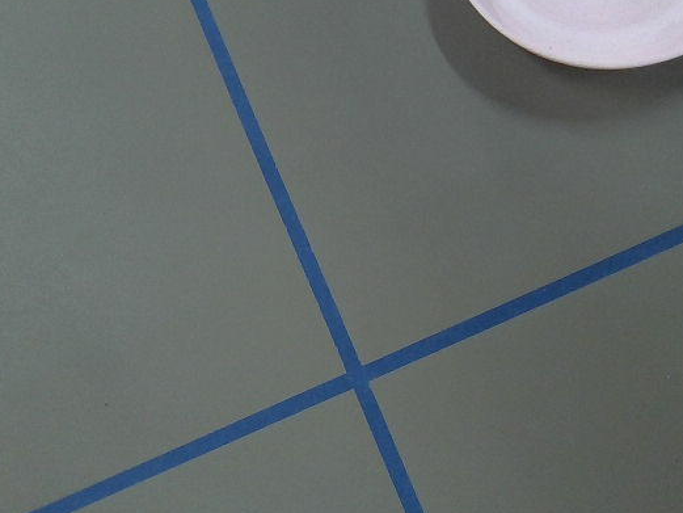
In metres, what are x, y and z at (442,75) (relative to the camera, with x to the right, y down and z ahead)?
(0.065, -0.116, 0.390)

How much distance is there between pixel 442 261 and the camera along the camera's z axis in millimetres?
374

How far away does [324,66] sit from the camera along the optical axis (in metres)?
0.402

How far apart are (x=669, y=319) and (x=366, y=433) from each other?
0.631 ft

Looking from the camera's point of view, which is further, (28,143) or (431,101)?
(28,143)

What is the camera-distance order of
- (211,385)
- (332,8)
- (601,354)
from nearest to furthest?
(601,354), (211,385), (332,8)

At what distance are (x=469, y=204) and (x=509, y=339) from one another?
3.40 inches

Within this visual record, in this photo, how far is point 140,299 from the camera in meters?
0.395

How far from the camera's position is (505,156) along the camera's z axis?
378 millimetres

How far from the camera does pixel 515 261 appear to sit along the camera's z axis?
0.368 m

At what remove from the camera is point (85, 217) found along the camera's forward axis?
0.408m

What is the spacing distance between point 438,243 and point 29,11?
32.7 centimetres

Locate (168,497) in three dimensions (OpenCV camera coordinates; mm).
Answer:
(-106, 148, 376)

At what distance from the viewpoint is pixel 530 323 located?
0.362 metres

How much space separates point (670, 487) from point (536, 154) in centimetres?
21.1

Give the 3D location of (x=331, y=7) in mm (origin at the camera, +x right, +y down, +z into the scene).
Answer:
(-7, -165, 407)

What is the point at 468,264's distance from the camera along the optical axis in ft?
1.219

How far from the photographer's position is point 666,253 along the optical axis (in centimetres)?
35.6

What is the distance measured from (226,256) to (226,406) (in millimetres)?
94

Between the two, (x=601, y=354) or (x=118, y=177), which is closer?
(x=601, y=354)

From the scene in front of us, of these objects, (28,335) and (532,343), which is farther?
(28,335)

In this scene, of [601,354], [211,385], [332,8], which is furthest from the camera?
[332,8]

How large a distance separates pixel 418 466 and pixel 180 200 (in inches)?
8.86
